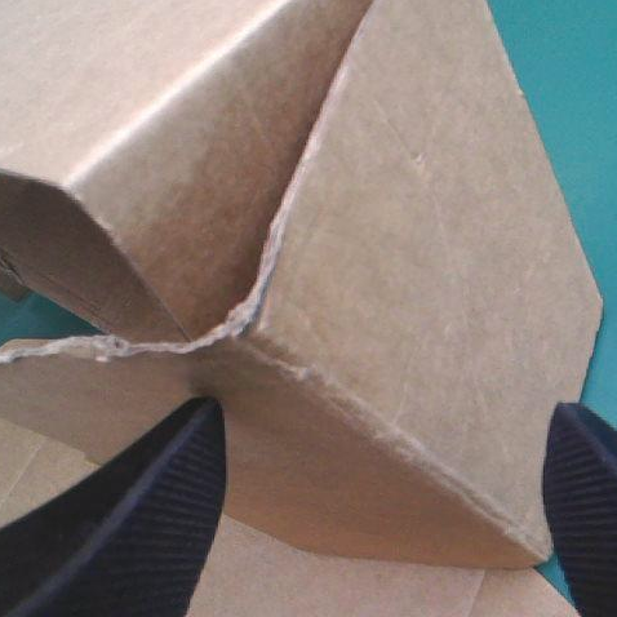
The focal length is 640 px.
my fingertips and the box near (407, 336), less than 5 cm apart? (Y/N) Y.
